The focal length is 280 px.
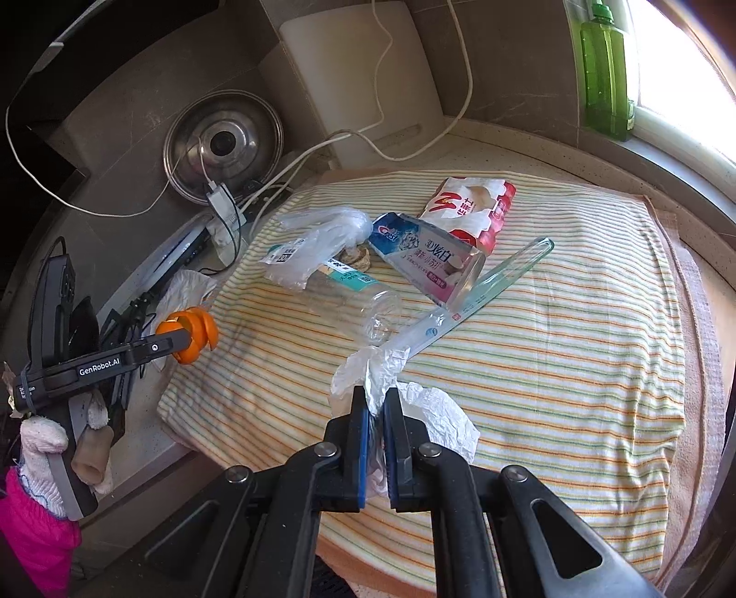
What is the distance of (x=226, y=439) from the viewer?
0.245m

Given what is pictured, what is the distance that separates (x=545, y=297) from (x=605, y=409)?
109mm

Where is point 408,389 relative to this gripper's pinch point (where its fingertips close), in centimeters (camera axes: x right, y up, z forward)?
(1.6, 0.4, -0.4)

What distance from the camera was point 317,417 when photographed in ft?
0.714

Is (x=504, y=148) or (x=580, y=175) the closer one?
(x=580, y=175)

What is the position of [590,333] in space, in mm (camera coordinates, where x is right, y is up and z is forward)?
(174, -12, 174)

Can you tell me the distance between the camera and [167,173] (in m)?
0.471

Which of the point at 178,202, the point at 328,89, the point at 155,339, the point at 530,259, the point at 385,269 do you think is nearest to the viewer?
the point at 155,339

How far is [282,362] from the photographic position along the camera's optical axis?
267 millimetres

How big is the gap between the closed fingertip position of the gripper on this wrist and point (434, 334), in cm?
11.5

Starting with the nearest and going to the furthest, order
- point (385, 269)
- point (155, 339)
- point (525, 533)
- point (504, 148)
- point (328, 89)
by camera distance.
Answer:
point (525, 533) < point (155, 339) < point (385, 269) < point (328, 89) < point (504, 148)

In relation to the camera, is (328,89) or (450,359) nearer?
(450,359)

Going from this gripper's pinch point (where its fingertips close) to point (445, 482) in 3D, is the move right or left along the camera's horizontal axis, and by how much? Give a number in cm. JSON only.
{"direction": "right", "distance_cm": 1.8}

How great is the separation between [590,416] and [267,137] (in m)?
0.765

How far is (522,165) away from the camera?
1.269 feet

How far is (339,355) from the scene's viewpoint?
9.91 inches

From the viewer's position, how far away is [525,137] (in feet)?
1.237

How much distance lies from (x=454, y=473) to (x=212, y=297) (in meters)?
0.422

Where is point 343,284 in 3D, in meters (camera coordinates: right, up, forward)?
(-0.022, 0.028, 0.229)

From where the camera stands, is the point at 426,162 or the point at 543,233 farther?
the point at 426,162

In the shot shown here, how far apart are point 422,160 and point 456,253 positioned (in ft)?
1.164

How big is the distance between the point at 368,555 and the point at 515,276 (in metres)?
0.255

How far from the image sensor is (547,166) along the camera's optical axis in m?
0.369

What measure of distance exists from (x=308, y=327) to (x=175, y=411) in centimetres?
20.4

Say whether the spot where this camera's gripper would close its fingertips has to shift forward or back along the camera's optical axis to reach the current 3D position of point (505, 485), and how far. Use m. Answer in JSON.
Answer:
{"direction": "back", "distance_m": 0.070}

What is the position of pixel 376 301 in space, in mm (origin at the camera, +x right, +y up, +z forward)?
(4, 13, 216)

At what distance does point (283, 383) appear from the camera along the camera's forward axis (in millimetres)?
252
